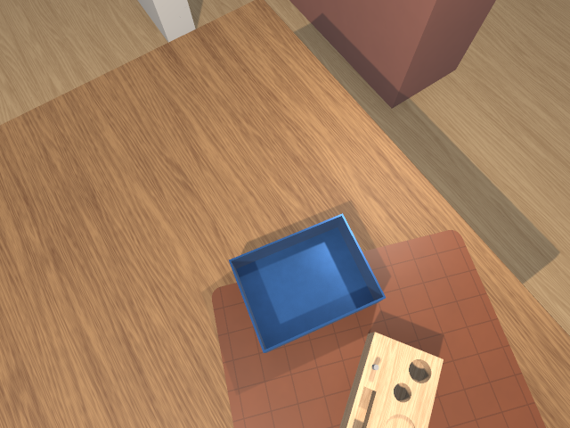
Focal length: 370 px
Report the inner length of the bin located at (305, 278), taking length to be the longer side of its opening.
179 mm
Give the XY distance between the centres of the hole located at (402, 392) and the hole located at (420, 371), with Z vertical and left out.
37 mm
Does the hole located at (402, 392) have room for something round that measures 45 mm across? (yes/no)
No
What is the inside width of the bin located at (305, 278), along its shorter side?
132 mm
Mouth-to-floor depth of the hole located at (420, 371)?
26 mm
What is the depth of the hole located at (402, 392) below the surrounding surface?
24 mm
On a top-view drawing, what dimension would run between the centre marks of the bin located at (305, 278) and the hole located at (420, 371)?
193 mm
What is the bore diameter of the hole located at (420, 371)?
30 mm
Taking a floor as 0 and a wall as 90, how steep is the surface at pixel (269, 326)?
0 deg
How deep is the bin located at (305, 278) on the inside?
53 mm
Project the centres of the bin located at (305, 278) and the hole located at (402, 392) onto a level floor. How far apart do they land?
192 mm
